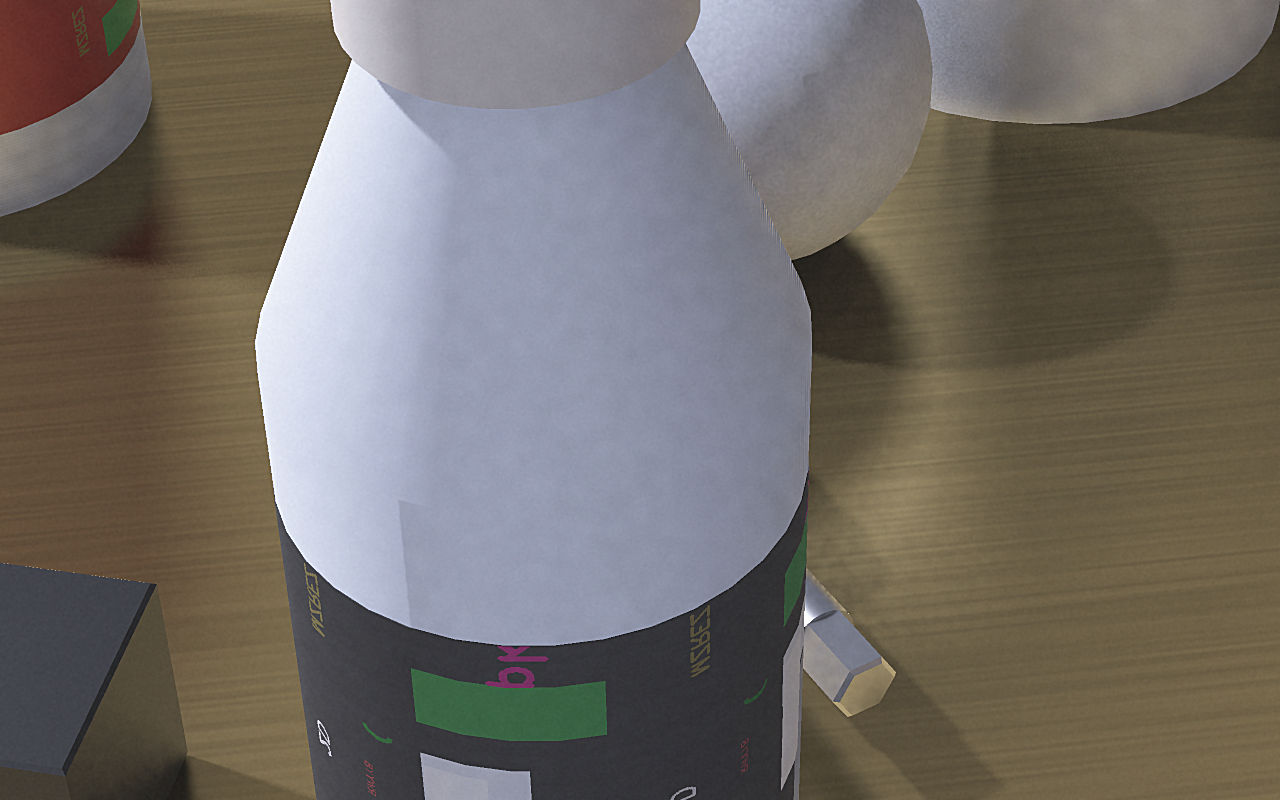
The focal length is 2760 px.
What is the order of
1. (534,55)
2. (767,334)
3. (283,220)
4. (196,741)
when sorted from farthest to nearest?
(283,220) > (196,741) > (767,334) > (534,55)

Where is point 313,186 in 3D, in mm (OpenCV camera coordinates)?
(-28, -18, 234)

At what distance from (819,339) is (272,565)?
9.0 centimetres

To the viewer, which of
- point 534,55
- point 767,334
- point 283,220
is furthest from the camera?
point 283,220

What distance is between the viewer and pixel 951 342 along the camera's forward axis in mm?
411

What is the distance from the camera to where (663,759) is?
25.1 cm

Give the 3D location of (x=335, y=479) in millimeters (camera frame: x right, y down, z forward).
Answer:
(-26, 7, 233)

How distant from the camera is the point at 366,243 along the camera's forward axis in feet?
0.738

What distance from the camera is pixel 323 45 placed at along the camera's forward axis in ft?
1.557

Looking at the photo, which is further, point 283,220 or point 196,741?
point 283,220

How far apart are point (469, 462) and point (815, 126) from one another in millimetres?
173

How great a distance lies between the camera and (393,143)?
22.1cm

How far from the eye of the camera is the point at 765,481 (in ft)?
0.785

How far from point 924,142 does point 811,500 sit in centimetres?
8.8

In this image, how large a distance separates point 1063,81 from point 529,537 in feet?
0.789

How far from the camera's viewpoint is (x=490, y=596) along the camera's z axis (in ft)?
0.768

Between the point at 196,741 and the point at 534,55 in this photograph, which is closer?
the point at 534,55

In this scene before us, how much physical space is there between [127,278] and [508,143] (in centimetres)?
22.0

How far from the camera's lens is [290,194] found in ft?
1.451

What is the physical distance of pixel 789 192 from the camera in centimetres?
39.5

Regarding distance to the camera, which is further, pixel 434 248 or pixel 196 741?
pixel 196 741

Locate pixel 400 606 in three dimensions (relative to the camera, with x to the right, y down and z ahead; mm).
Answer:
(-21, 18, 239)
